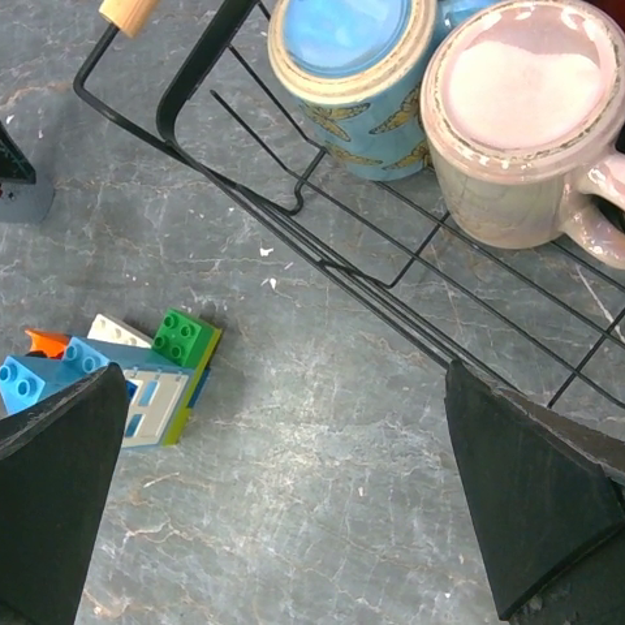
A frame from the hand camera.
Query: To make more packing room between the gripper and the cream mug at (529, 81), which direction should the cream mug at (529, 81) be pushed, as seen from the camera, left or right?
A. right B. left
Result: A.
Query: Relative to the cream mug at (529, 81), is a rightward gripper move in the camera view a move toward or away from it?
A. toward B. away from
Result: A.
